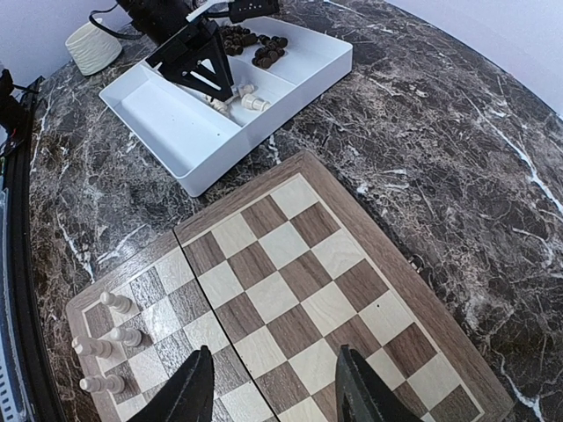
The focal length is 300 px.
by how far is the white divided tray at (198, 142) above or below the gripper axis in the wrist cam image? 0.015 m up
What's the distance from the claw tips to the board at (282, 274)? 0.131 m
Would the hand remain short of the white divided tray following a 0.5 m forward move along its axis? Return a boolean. false
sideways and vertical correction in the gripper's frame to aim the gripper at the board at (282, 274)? 0.006 m right; 0.052 m down
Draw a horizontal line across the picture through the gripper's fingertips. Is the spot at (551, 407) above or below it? below
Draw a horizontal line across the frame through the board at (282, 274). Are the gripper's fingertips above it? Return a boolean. false
